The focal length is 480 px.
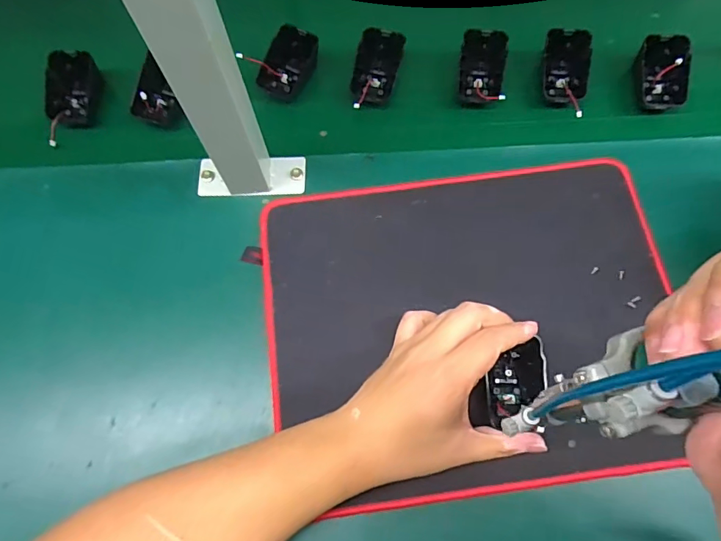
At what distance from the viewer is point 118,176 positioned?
466 millimetres

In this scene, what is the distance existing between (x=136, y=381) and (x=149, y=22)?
0.27 metres

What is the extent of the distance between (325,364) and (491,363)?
14.8 centimetres

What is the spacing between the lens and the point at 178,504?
30.6 centimetres

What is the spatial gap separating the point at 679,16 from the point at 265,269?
224.5 centimetres

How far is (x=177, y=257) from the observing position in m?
0.42

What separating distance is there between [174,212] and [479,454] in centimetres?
33.1

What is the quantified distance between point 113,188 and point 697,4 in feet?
7.46

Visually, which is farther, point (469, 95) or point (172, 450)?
point (469, 95)

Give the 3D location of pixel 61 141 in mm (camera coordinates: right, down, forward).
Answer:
(-289, -124, 464)

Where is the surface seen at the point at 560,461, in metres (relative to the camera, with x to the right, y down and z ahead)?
(0.154, 0.147, 0.369)

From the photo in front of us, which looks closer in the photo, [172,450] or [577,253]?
[172,450]

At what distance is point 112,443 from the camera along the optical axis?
14.87 inches

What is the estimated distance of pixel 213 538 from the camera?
300 millimetres

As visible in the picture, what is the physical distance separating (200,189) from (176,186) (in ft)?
0.10

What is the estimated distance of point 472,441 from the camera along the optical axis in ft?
1.09

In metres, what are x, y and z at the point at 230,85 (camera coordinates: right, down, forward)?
(-0.086, -0.122, 0.316)

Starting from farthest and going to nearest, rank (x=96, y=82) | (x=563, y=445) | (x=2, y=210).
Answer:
(x=96, y=82) > (x=2, y=210) > (x=563, y=445)

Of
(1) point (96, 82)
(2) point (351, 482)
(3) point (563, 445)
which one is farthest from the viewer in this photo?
(1) point (96, 82)

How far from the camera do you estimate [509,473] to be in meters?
0.37

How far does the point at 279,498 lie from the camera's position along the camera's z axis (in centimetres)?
30.6

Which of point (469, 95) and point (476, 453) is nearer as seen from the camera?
point (476, 453)

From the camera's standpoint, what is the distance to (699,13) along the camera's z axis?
185.3 cm
